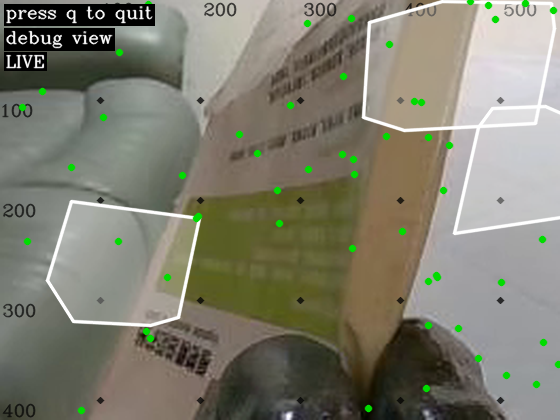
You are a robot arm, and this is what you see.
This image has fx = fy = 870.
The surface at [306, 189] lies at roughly 4.7 inches from the camera.
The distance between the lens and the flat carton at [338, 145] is 4.3 inches.
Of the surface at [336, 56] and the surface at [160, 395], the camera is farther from the surface at [160, 395].
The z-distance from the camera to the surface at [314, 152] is 4.8 inches.
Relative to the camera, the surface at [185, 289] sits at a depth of 6.4 inches.
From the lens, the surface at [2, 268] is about 39.1 inches away.
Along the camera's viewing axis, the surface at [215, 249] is 6.2 inches out.
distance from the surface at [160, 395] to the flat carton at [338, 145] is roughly 2.8 inches
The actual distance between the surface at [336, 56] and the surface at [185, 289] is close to 2.3 inches.
